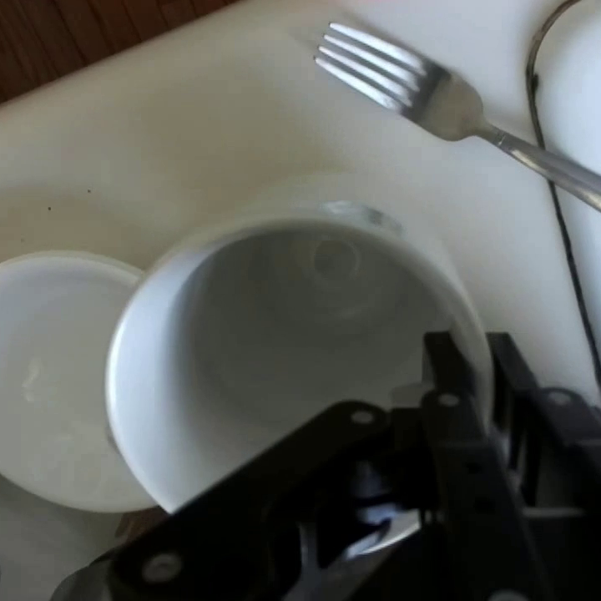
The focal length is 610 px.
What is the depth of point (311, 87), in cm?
26.6
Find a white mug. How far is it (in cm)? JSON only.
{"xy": [285, 307], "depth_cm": 26.5}
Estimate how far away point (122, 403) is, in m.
0.157
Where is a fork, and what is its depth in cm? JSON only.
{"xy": [405, 82], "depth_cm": 26.1}
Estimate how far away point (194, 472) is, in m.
0.178
